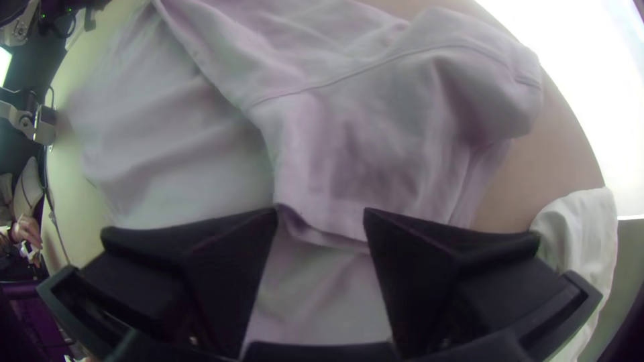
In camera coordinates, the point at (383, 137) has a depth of 13.0 centimeters.
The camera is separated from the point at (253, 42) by 18.3 centimeters.
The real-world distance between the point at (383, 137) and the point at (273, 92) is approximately 7.7 centimeters.
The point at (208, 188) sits 18.2 centimeters from the camera.
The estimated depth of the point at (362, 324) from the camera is 15.4 centimeters.
